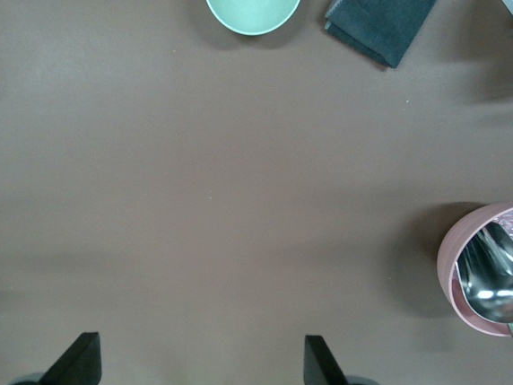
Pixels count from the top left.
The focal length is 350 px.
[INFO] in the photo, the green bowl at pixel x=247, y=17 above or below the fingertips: above
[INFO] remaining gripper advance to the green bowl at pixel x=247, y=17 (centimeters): 32.2
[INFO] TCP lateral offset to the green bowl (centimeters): 3.8 right
